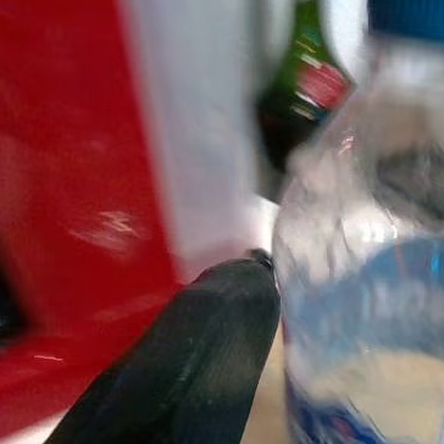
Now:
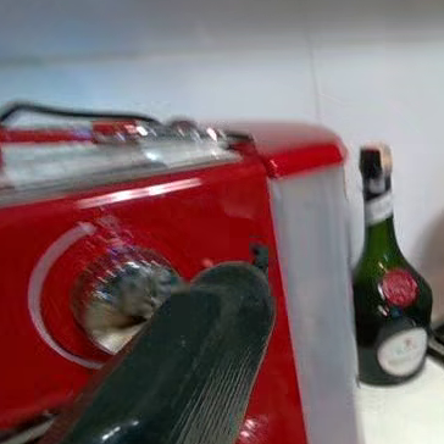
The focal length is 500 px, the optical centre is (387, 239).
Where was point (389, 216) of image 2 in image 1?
out of view
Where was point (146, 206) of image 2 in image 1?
out of view
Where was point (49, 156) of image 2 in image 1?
out of view
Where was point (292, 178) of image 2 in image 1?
out of view
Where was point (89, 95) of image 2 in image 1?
out of view
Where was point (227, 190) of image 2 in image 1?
out of view
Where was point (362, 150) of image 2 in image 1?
out of view
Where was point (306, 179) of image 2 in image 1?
out of view
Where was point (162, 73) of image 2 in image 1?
out of view
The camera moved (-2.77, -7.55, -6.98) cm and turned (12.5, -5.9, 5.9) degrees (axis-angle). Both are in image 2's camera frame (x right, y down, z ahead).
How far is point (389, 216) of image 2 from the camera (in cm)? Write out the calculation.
Match in image 1: out of view, so can't triangulate
Estimated depth ≈ 48.2 cm
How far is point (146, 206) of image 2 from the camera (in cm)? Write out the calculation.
Match in image 1: out of view, so can't triangulate
Estimated depth ≈ 21.4 cm
